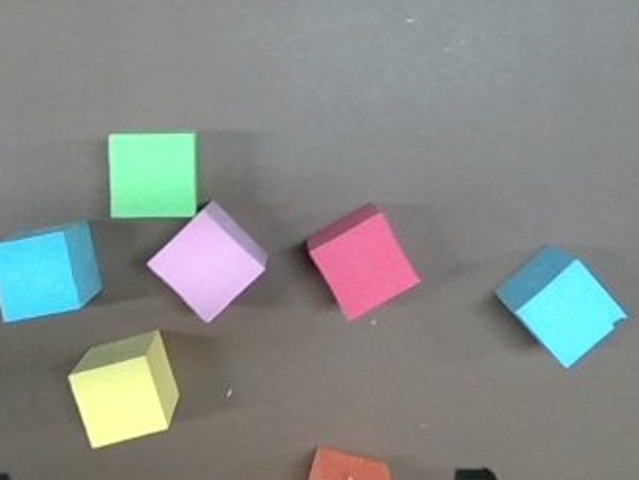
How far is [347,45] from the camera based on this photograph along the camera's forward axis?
0.57 metres

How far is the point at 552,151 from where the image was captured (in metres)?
0.59

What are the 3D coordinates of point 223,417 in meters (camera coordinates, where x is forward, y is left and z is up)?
(0.624, 0.080, -0.146)

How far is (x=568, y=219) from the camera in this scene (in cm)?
60.3

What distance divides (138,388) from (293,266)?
0.499 feet

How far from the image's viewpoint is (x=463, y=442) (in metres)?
0.64

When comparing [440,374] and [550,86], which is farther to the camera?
[440,374]

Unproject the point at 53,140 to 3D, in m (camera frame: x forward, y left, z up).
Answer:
(0.577, 0.210, 0.078)

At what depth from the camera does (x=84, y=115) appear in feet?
1.89

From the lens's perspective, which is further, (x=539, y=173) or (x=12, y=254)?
(x=539, y=173)

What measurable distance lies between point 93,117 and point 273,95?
0.14 m

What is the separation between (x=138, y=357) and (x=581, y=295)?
1.069 feet

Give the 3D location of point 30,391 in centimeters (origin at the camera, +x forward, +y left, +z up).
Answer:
(61.4, 24.0, -12.6)

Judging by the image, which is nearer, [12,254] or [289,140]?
[12,254]

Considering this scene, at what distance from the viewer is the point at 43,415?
61.8 centimetres

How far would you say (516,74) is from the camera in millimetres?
581

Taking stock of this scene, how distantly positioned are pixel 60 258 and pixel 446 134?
0.30 meters

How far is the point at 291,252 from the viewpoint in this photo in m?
0.60

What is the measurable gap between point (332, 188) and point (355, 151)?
0.03 m

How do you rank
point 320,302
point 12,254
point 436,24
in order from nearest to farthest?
1. point 12,254
2. point 436,24
3. point 320,302

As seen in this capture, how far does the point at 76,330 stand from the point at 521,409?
0.37 metres

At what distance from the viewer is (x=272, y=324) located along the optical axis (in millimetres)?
612

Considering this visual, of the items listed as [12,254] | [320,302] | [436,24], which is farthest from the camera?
[320,302]
